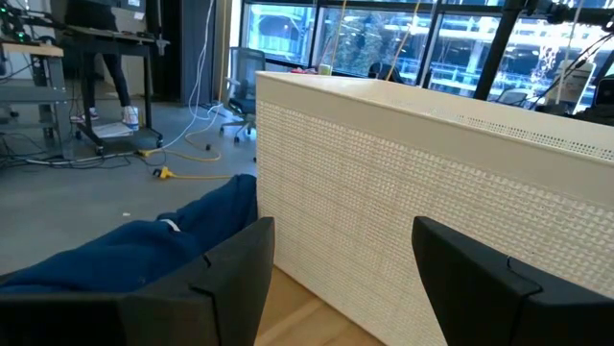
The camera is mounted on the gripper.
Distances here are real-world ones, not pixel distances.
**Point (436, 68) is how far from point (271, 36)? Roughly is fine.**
Approximately 94 inches

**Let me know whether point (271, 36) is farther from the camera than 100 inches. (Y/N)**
Y

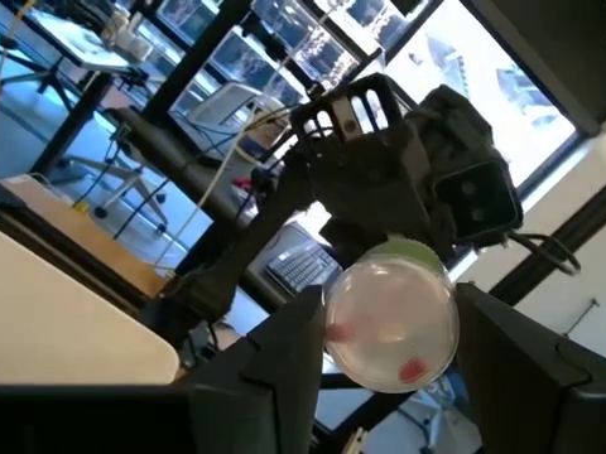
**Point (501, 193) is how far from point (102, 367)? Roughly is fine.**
Approximately 15 inches

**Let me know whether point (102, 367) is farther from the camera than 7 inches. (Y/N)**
Y

